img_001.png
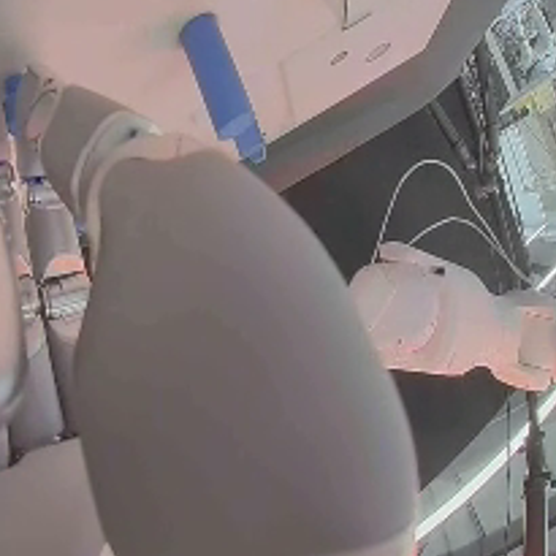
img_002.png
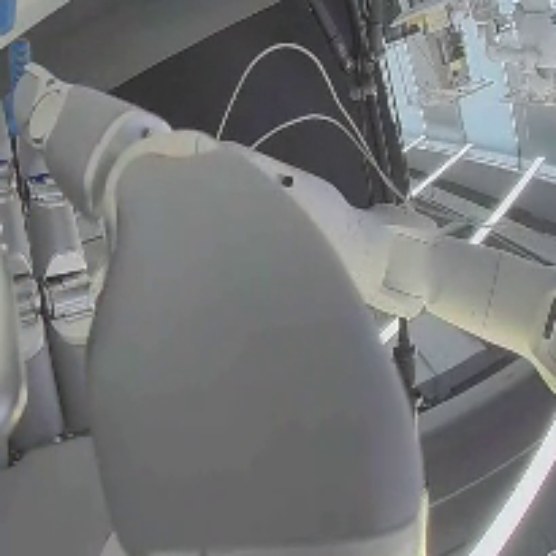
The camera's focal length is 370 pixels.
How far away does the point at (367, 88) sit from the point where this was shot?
72.2 centimetres
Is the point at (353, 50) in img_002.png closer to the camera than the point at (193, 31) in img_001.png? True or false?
false
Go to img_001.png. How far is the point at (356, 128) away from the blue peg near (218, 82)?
51.8 centimetres
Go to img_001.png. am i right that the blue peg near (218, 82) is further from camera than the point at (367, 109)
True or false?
false
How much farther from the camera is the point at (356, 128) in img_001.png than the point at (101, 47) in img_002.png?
22.6 centimetres
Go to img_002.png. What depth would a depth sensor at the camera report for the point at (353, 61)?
71.5 centimetres
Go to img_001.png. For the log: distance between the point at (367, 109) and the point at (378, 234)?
36.9 centimetres
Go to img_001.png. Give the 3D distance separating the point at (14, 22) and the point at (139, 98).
8.5 centimetres
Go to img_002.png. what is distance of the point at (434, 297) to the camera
48.5 centimetres
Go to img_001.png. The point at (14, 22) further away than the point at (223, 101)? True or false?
false
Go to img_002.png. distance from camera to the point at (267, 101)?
70.0 centimetres
